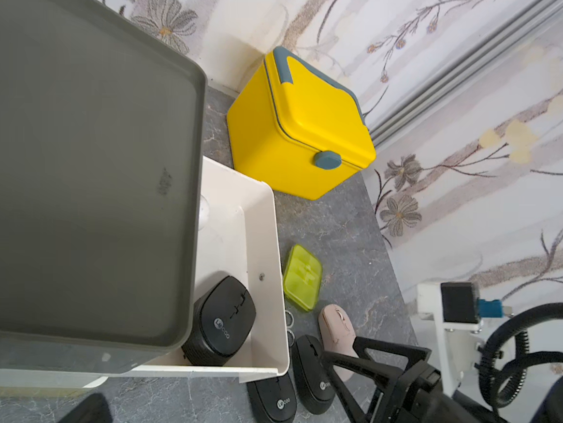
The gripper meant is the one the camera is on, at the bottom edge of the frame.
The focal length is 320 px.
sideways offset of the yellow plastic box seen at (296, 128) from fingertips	Right 1.9 inches.
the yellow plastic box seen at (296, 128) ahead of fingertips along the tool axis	16.0 inches.
